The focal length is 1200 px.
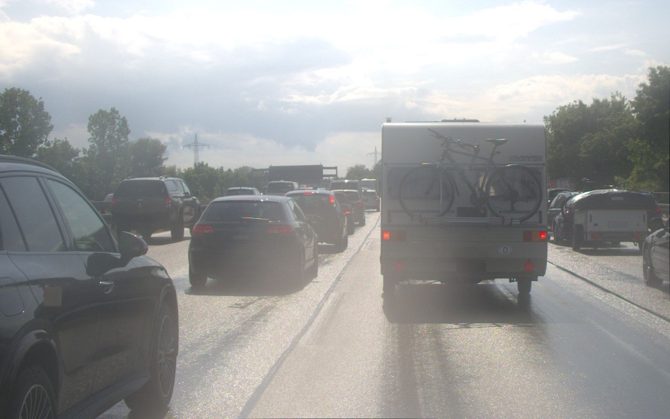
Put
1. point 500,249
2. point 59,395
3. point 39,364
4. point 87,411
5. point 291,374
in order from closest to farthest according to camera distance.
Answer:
point 39,364 → point 59,395 → point 87,411 → point 291,374 → point 500,249

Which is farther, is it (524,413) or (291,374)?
(291,374)

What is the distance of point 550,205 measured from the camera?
14.8 meters

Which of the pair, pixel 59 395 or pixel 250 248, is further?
pixel 250 248

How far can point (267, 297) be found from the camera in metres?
16.5

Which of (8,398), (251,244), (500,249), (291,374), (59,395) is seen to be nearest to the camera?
(8,398)

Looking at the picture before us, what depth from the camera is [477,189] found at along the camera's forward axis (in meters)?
15.1

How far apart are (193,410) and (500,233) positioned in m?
7.56

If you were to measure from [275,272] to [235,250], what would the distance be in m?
0.67

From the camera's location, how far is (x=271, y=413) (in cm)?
808

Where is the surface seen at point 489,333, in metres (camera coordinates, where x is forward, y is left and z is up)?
(12.49, -1.64, -1.33)

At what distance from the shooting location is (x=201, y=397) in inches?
341

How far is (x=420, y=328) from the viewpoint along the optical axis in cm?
1547

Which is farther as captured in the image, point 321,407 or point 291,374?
point 291,374

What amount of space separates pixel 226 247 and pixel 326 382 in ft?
27.0

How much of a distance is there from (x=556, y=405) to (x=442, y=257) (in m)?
6.65

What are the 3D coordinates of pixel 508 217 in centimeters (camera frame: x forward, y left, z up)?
(1470, -216, -15)

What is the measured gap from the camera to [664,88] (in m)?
69.3

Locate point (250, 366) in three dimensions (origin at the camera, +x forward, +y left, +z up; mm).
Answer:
(10118, 699, -1352)

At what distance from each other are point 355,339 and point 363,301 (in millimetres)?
3989

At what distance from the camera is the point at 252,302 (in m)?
16.1

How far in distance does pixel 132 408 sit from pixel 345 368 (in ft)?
9.67

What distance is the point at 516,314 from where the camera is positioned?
15.0 metres
